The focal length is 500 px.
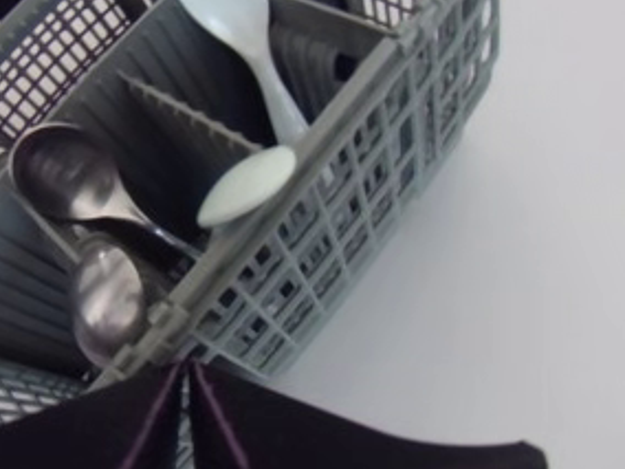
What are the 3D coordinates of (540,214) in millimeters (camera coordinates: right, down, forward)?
(106, -9, 215)

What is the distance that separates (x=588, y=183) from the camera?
0.215 meters

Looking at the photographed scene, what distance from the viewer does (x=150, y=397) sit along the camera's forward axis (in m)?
0.072

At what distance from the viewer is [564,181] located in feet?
0.717

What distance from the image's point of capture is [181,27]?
0.536 feet

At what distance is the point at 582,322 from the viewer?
193 millimetres

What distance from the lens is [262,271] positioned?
0.123 meters

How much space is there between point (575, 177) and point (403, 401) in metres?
0.132

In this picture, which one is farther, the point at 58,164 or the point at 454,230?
the point at 454,230

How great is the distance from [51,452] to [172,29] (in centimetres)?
15.2

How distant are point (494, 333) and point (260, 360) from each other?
0.342 ft

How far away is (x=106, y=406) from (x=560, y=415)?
0.184 m

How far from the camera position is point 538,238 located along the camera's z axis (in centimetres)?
21.1

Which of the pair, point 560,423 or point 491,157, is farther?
point 491,157

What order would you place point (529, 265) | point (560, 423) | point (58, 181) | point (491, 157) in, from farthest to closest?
1. point (491, 157)
2. point (529, 265)
3. point (560, 423)
4. point (58, 181)

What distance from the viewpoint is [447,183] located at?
8.99 inches

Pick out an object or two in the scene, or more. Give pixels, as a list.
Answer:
- white plastic spoon (234, 5)
- basket (375, 201)

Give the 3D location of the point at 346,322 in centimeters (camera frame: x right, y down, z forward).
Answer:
(1.5, 3.7, 21.2)
